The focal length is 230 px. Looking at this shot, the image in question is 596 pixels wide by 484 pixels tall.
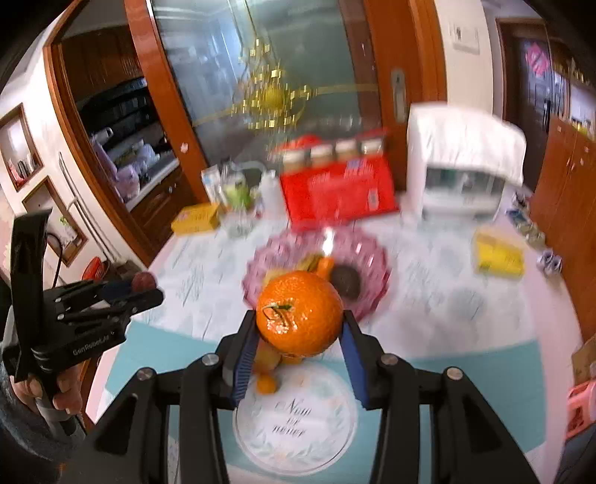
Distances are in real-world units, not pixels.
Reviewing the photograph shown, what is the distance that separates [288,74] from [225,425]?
0.823 meters

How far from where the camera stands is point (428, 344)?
12.96 inches

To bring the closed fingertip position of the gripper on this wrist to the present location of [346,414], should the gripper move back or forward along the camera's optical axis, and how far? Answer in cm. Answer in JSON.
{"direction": "forward", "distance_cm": 15.6}

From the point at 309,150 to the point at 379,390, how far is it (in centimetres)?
54.4

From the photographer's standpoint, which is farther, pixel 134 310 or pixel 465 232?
pixel 465 232

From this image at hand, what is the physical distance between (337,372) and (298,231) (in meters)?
0.312

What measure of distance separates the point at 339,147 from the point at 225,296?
0.449 metres

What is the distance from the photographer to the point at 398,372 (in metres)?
0.069

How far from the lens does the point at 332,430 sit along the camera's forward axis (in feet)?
0.889

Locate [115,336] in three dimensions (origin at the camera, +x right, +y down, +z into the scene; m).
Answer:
(-0.131, 0.057, 0.116)

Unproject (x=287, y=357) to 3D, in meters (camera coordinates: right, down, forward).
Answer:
(-0.020, 0.169, 0.353)

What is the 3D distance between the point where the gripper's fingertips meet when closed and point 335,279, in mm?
288

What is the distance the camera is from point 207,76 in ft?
1.626

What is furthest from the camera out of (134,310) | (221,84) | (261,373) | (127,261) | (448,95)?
(127,261)

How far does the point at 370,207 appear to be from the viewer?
21.59 inches

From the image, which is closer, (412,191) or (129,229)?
(412,191)

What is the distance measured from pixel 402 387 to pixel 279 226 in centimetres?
59.9

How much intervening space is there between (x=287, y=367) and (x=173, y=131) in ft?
2.668

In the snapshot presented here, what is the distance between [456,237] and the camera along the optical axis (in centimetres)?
47.2

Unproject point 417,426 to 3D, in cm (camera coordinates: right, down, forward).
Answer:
(3.3, 4.8, 4.4)

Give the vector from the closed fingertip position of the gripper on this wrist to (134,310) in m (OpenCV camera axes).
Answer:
(-0.141, 0.010, 0.024)

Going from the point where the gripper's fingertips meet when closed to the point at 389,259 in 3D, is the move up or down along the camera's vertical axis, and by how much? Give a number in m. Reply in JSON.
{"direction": "up", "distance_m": 0.029}

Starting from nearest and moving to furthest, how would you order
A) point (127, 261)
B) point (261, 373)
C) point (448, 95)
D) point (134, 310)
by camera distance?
1. point (134, 310)
2. point (261, 373)
3. point (448, 95)
4. point (127, 261)

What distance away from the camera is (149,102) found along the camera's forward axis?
1584mm

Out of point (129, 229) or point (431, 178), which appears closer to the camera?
point (431, 178)

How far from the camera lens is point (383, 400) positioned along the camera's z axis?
2.50 inches

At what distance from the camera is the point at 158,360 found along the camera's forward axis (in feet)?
1.334
